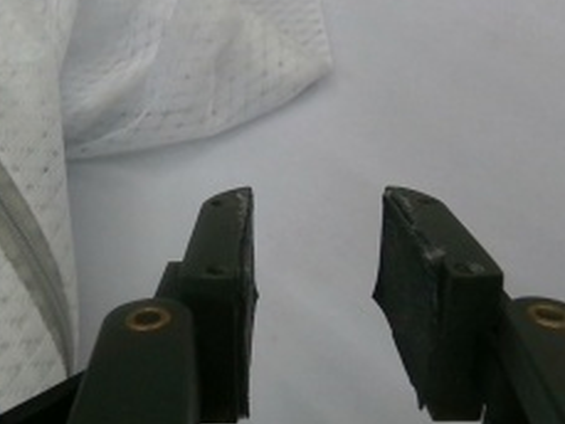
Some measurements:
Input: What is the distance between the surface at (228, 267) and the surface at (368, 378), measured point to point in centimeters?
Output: 9.7 cm
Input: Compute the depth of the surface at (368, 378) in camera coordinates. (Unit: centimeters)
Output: 15.9 cm
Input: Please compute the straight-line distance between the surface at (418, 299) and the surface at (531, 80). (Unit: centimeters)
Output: 14.9 cm
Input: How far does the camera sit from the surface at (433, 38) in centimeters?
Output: 21.7 cm
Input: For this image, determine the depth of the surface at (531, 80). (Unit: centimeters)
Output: 19.9 cm
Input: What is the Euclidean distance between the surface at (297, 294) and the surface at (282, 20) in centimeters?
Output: 12.7 cm
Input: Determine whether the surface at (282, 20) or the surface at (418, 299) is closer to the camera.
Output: The surface at (418, 299)
